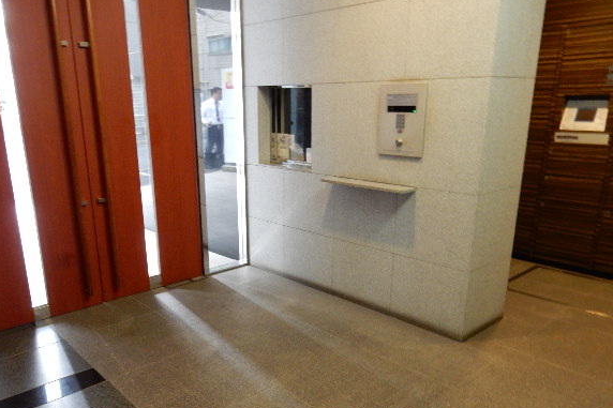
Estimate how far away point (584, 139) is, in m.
3.691
